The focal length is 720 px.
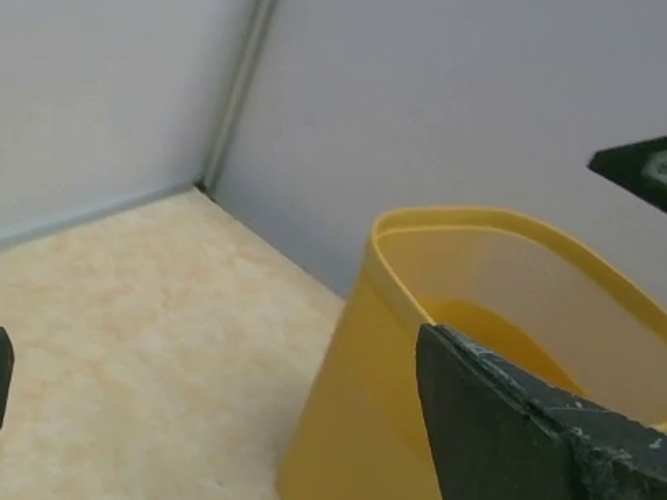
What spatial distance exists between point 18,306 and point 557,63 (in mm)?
672

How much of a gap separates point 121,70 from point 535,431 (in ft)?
2.88

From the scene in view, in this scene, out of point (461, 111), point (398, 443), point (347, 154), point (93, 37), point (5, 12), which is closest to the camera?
point (398, 443)

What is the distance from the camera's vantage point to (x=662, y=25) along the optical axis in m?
0.80

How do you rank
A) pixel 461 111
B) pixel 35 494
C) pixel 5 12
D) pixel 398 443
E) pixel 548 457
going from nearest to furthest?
pixel 548 457 → pixel 398 443 → pixel 35 494 → pixel 5 12 → pixel 461 111

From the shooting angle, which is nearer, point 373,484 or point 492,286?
point 373,484

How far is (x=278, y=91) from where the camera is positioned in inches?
42.03

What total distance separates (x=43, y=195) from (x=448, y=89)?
0.54 m

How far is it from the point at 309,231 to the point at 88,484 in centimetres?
57.0

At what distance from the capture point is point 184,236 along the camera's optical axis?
0.99 meters

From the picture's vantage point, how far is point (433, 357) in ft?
0.47

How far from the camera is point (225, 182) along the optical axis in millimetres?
1172

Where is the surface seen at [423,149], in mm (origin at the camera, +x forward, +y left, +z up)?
(973, -113, 133)

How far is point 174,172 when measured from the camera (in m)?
1.11

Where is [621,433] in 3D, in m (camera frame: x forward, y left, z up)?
(0.099, -0.036, -0.023)

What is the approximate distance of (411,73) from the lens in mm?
954

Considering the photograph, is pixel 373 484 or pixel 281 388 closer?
pixel 373 484

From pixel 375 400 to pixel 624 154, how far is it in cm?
24.2

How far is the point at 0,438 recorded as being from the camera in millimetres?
626

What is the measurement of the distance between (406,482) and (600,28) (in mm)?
550

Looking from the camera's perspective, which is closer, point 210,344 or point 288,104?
point 210,344

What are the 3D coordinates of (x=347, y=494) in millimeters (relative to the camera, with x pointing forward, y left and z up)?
(604, -9, -203)

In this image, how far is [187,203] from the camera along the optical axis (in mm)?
1069
